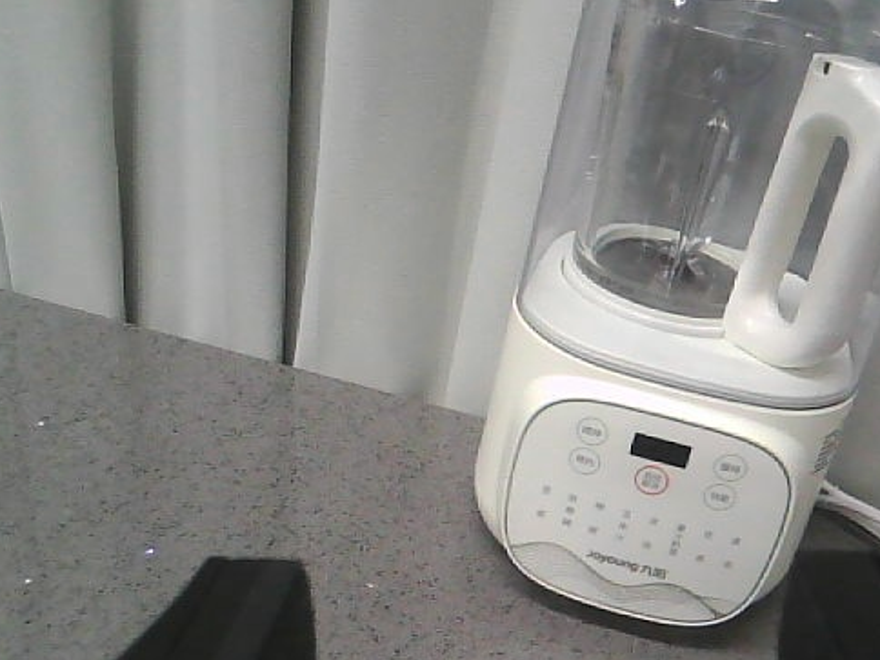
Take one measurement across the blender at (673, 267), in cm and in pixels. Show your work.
Real span ≈ 20.3 cm
Edge pixels: (532, 234), (877, 316)
Span in pixels = √((877 − 532)² + (316 − 234)²) = 355 px
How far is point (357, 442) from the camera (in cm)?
64.7
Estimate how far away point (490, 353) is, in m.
0.677
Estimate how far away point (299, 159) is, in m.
0.652
